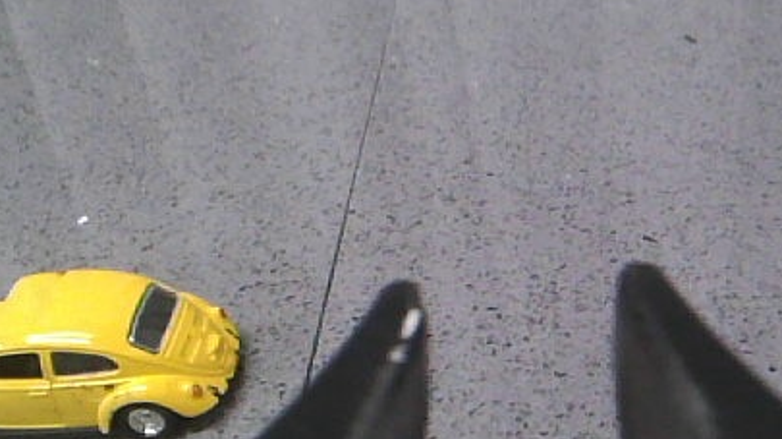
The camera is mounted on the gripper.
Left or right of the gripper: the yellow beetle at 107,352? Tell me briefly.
Confirmed: left.
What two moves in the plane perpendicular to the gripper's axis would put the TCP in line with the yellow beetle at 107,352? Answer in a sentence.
It's 12.6 cm to the left and 10.6 cm down.
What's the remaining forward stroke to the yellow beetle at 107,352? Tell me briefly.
14.3 cm or so.
